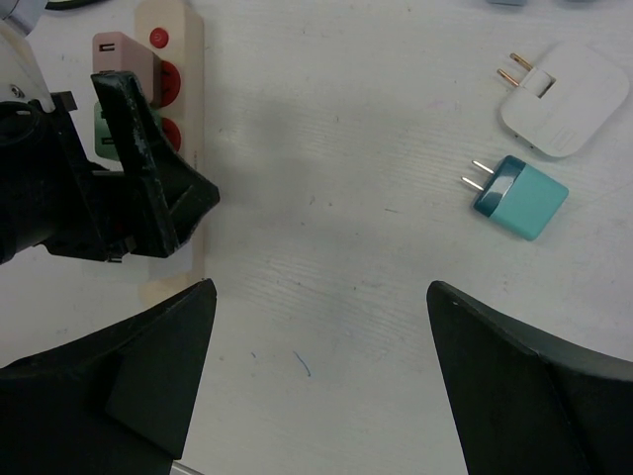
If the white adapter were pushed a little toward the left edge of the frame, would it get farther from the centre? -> no
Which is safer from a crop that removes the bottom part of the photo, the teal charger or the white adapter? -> the white adapter
